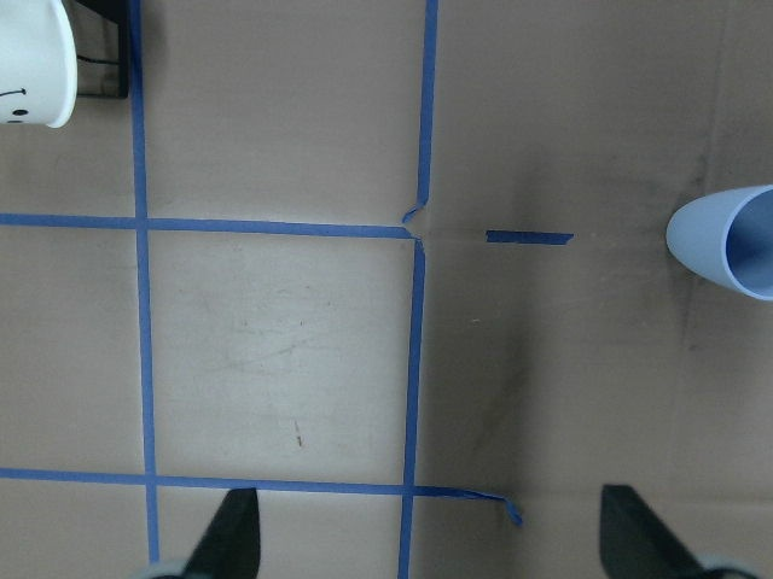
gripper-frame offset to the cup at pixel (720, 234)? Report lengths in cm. right by 21.2, then up by 7.3, then forward by 22.6
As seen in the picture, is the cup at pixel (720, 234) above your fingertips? yes
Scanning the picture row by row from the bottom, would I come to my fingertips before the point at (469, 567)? no
